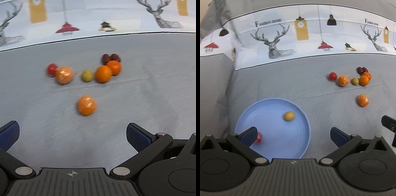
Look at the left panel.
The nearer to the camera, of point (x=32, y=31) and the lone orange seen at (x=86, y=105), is the lone orange seen at (x=86, y=105).
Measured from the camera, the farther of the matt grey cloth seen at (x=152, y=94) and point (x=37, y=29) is point (x=37, y=29).
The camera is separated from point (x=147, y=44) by 47.6 centimeters.
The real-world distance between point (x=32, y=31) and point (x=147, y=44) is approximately 39.2 centimeters.
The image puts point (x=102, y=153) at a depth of 26.1 centimeters.
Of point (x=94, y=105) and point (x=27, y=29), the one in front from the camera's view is point (x=94, y=105).
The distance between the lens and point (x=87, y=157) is 25.5 centimeters.
